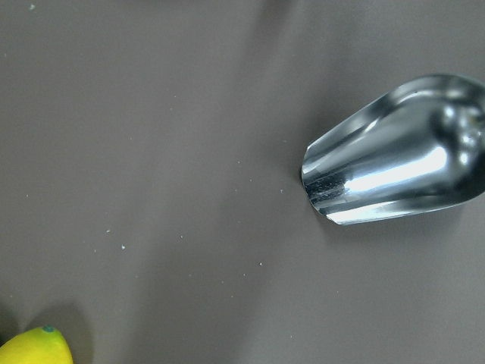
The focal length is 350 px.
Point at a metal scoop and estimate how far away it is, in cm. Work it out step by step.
Location: (394, 177)
Opposite edges: (387, 93), (406, 215)
Size in pixels = sqrt((406 - 387)**2 + (215 - 93)**2) = 123 px
Real size ~ 9.6 cm
Depth = focal length * real size / size in pixels = 350 * 9.6 / 123 = 27.3 cm
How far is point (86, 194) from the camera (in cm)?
31.0
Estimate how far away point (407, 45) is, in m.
0.302
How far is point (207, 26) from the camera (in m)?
0.319
